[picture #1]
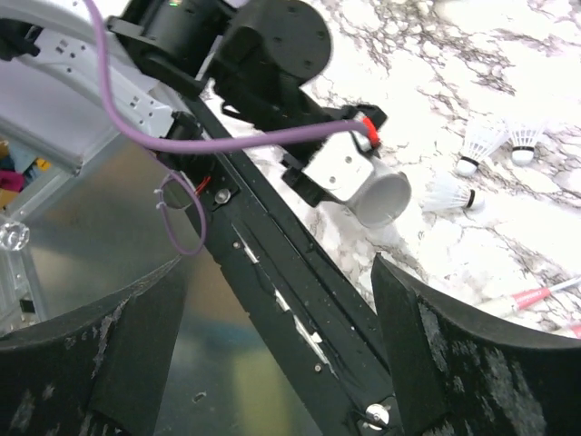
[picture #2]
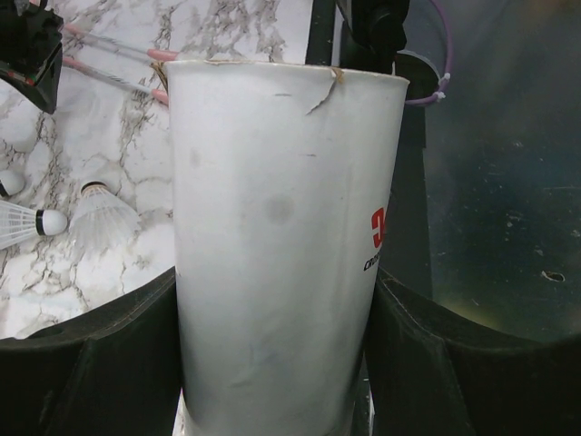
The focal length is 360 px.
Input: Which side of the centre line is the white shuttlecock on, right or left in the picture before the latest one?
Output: right
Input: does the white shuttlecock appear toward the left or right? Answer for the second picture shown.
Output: left
